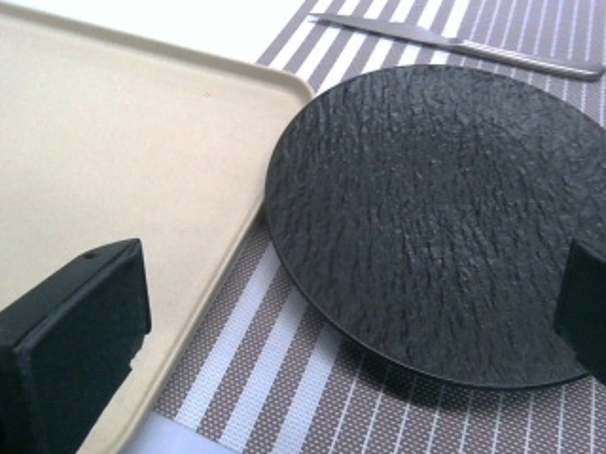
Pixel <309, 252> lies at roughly 0.207 m from the camera.
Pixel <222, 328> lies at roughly 0.206 m from the camera.
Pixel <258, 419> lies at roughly 0.183 m from the camera.
